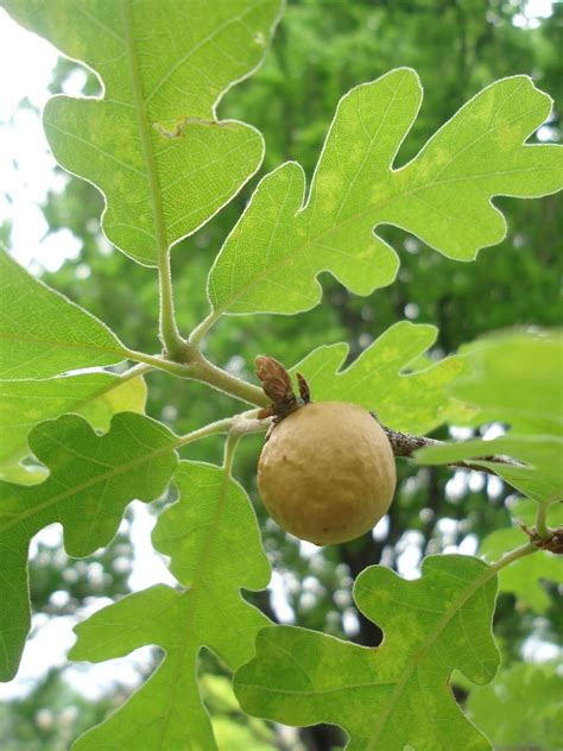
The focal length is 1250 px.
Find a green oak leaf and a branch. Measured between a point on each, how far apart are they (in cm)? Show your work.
Green oak leaf: at (184, 613), depth ≈ 23.4 cm
Branch: at (423, 442), depth ≈ 21.4 cm
Difference across the image ≈ 5.4 cm
Depth difference = 23.4 - 21.4 = 2.0 cm
Straight-line distance = √(difference across the image² + depth difference²) = √(5.4² + 2.0²) = 5.8 cm
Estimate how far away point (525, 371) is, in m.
0.146
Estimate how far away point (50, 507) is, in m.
0.217
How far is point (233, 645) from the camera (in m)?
0.234
